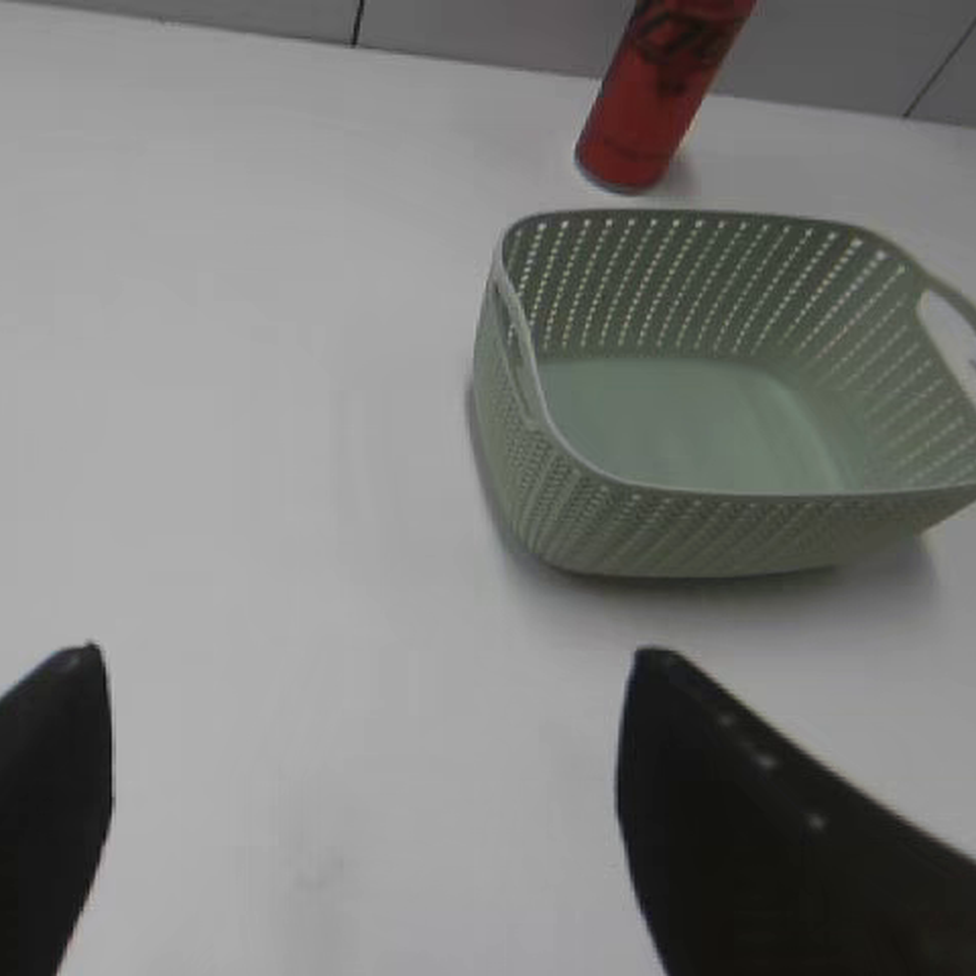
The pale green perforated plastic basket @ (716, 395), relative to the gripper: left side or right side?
Right, judging by the image.
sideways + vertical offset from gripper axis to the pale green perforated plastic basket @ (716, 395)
Move 18.3cm right and 7.6cm down.
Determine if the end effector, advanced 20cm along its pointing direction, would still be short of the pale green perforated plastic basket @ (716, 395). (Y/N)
Y
